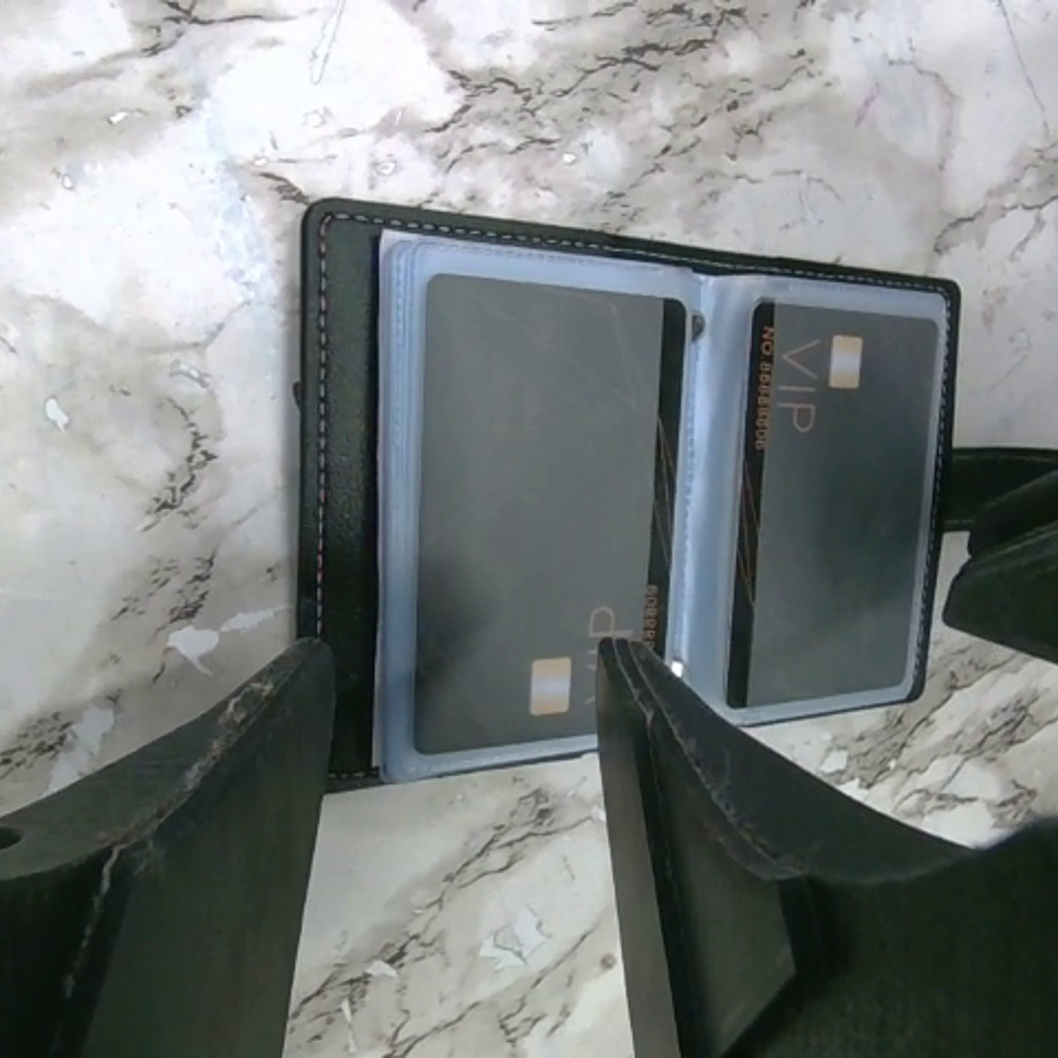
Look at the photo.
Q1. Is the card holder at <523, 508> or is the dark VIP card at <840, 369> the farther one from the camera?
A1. The dark VIP card

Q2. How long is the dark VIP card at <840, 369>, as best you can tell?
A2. 0.085 m

